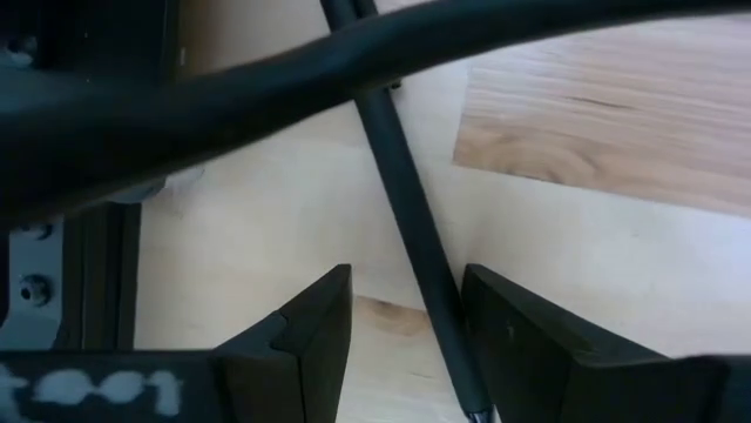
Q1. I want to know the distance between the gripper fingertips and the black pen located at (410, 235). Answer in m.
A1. 0.014

